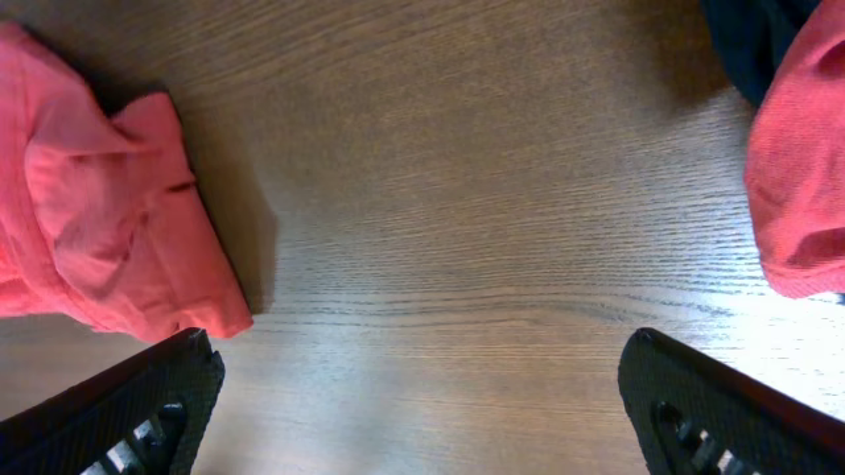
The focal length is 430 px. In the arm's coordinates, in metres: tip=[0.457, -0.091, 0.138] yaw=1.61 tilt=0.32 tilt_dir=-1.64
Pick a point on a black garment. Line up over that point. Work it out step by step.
Black garment: at (755, 25)
Spot straight below the gripper: (508, 199)
Offset right in the image ≈ 0.078 m
Offset up in the image ≈ 0.079 m
Image right, in the arm's axes = (cos(yaw), sin(yaw)) = (cos(1.61), sin(1.61)) = (-0.039, 0.999)
Image up, in the arm's axes = (-sin(yaw), cos(yaw)) = (-0.999, -0.039)
Move = offset right × image right + offset up × image up = 0.078 × (-0.039, 0.999) + 0.079 × (-0.999, -0.039) = (-0.082, 0.075) m
New position = tip + move = (0.457, -0.091) + (-0.082, 0.075) = (0.375, -0.016) m
Length of the move = √((-0.082)² + 0.075²) = 0.111 m
Lined up before moving (within 0.02 m)? 0.111 ≥ 0.02, so no
